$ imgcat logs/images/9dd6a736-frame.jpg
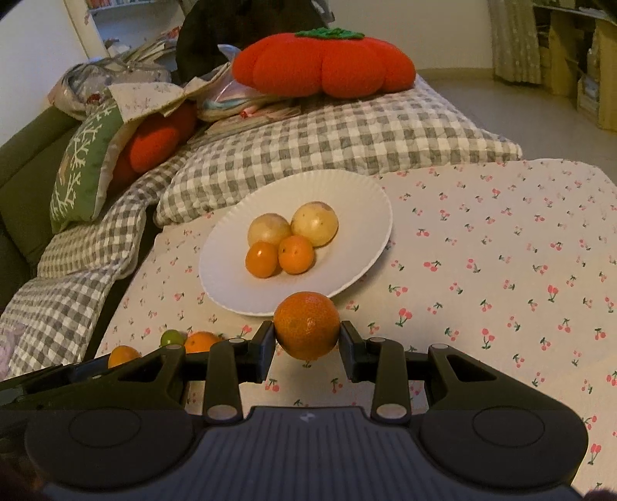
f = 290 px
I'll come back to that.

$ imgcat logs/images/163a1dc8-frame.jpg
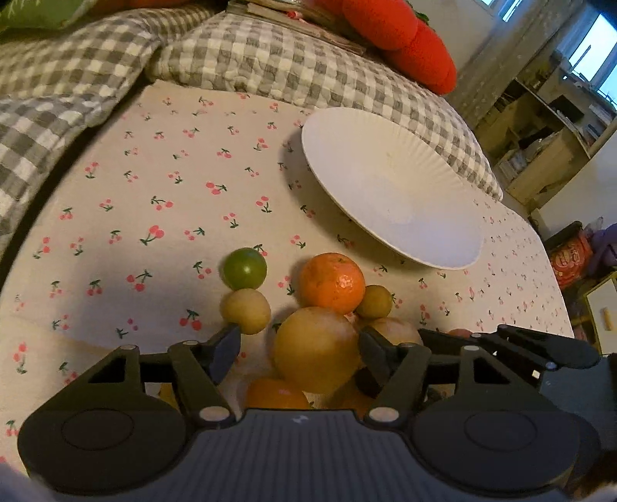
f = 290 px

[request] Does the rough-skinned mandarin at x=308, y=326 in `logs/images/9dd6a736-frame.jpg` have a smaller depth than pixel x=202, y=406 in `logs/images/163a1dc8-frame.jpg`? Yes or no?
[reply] no
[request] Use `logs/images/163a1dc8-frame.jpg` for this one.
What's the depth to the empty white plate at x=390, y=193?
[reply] around 292mm
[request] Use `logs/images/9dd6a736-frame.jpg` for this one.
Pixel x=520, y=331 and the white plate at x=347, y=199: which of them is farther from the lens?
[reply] the white plate at x=347, y=199
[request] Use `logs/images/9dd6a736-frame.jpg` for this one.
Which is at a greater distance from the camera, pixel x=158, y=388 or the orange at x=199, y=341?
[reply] the orange at x=199, y=341
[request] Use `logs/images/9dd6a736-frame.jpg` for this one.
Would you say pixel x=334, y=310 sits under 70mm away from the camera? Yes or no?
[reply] no
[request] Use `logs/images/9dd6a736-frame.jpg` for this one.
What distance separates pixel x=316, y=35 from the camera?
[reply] around 424mm
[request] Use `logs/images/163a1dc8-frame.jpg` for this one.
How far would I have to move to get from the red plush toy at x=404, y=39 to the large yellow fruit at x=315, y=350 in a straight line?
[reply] around 474mm
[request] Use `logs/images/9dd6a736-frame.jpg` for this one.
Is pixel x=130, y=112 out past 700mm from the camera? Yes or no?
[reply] no
